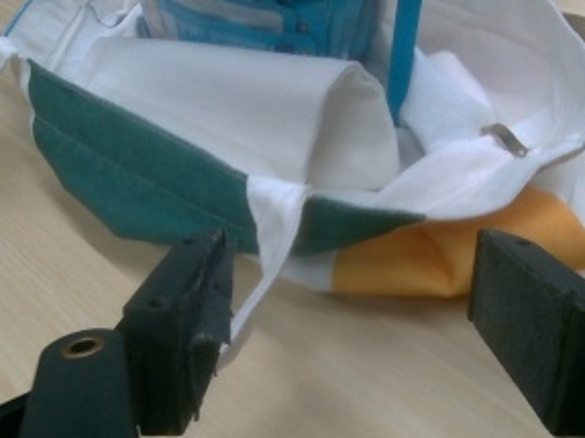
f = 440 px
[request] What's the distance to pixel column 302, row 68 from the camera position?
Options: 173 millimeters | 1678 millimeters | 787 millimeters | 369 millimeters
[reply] 173 millimeters
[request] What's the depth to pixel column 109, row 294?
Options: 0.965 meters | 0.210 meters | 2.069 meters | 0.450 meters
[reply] 0.210 meters
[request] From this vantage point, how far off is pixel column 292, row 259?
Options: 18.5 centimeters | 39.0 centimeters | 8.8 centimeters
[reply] 18.5 centimeters
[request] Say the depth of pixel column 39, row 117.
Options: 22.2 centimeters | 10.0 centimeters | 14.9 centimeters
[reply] 22.2 centimeters
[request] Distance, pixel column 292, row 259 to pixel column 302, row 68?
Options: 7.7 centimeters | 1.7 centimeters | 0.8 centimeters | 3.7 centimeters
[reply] 7.7 centimeters
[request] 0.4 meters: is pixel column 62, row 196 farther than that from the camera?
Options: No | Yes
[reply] No
